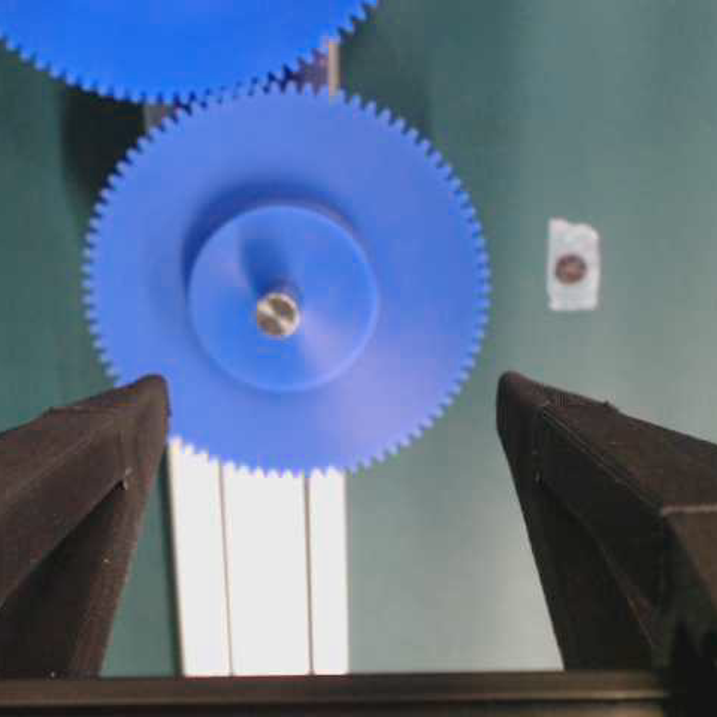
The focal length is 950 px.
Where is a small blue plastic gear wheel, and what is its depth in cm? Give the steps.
Location: (292, 197)
Edges: (85, 279), (487, 279)
Apparent span = 487 − 85 = 402 px
Physical span ≈ 12.5 cm
Depth = focal length × physical span ÷ apparent span = 950 × 12.5 ÷ 402 = 29.5 cm
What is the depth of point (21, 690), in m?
0.094
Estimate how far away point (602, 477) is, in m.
0.112
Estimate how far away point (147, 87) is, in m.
0.283
